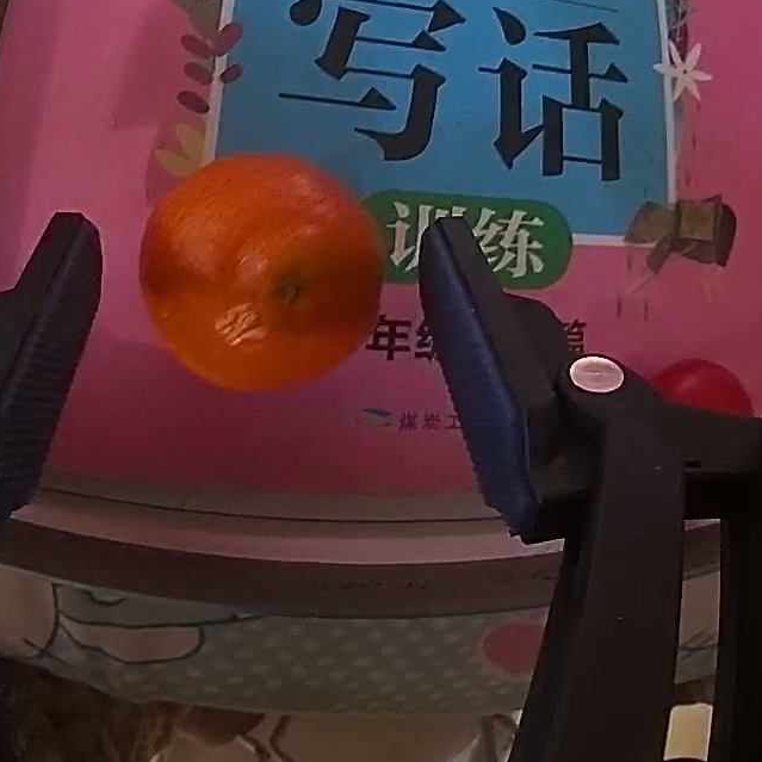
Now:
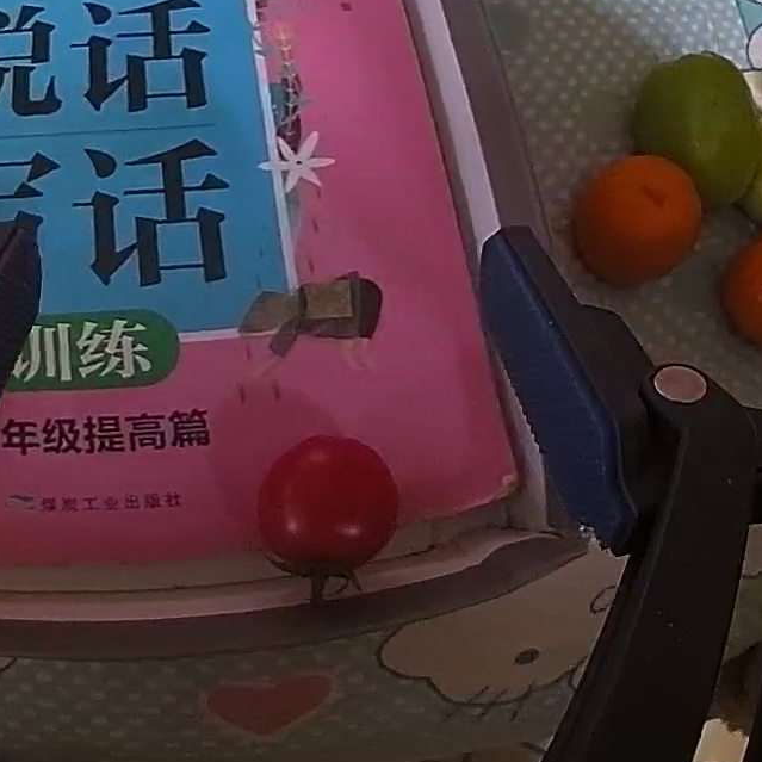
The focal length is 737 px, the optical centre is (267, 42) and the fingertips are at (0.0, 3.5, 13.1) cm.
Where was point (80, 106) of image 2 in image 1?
out of view
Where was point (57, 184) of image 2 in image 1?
[462, 41]
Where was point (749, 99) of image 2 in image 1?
out of view
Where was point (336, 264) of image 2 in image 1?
[706, 184]
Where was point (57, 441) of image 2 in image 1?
[431, 346]
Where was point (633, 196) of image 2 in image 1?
out of view
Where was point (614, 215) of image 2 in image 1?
out of view
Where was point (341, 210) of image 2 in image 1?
[712, 129]
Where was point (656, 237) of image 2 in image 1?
out of view
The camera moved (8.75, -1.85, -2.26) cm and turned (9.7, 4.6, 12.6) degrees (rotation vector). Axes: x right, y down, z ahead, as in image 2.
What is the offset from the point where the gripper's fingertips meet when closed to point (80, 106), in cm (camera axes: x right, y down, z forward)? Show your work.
In image 1: out of view, so can't triangulate
Depth ≈ 19.8 cm
Right of the camera = (x - centre x) · depth / focal length = (80 - 267) · 19.8 / 737 = -5.0 cm
Down from the camera = (y - centre y) · depth / focal length = (106 - 42) · 19.8 / 737 = 1.7 cm
Offset = (right, down, depth) - fingertips = (-5.0, 1.7, 19.8) - (0.0, 3.5, 13.1) = (-5.0, -1.8, 6.7) cm
Would closing now pinch that exact spot? no
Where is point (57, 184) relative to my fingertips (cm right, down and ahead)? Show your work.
In image 1: (462, 41)
Lens distortion: small
With the camera's turn undone = (462, 41) rotated by (-9.7, -4.6, -12.6) degrees = (411, 129)
Disparity in x = 411 - 57 = 354 px
Pixels from centre = 411 - 267 = 144 px
Depth = (focal length · move right - pixels from centre · move ahead) / disparity = (737 · 8.75 - 144 · (-2.26)) / 354 = (6448.75 - (-325.44)) / 354 = 6774.19 / 354 = 19.1 cm
Right of the camera ≈ -5.7 cm
Down from the camera ≈ 3.9 cm
Offset = (right, down, depth) - fingertips = (-5.7, 3.9, 19.1) - (0.0, 3.5, 13.1) = (-5.7, 0.4, 6.0) cm
Would closing now pinch that exact spot? no
